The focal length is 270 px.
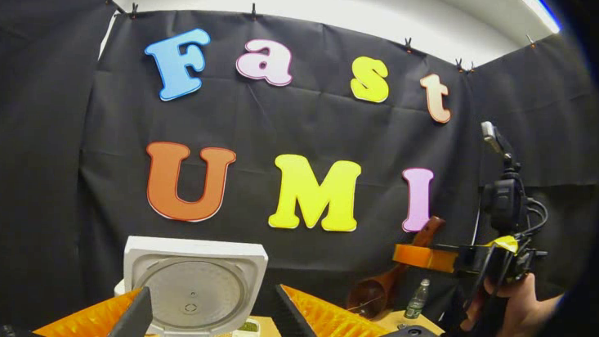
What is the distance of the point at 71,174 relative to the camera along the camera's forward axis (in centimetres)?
61.0

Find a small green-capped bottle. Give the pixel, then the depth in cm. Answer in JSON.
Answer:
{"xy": [417, 298], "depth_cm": 67.7}

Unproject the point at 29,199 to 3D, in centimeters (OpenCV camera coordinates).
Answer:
(-74.1, 9.5, 43.1)

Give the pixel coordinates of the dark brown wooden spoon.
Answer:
(391, 273)

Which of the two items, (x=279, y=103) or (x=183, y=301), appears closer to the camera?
(x=183, y=301)

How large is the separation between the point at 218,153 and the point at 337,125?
455 millimetres

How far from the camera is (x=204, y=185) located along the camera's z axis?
0.824 meters

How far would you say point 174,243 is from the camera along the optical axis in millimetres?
334

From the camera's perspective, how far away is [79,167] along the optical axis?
2.154 ft

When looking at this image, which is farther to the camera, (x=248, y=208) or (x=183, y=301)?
(x=248, y=208)

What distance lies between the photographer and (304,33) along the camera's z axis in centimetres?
96.8

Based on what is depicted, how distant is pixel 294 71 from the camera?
95.2cm

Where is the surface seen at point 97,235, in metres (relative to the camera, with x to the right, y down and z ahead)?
(-0.687, 0.270, 0.680)

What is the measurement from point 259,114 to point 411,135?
631 mm

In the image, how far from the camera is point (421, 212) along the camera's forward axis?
0.989m

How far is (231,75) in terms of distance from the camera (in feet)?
2.915

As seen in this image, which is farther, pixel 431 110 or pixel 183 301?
pixel 431 110

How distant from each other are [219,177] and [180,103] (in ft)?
1.110

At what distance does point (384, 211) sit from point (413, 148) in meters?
0.322
